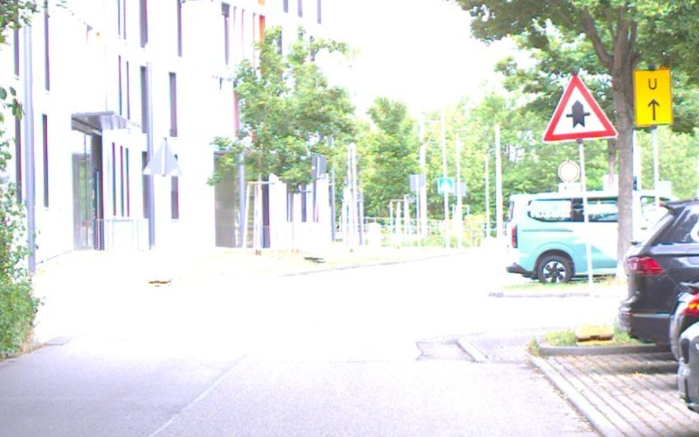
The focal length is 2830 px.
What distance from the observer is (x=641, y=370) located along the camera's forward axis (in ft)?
85.8

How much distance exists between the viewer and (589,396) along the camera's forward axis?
23.6m

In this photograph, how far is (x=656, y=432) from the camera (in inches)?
758

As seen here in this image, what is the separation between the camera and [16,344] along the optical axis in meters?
27.6

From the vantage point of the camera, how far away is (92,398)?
22743 millimetres

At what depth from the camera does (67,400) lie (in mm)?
22763
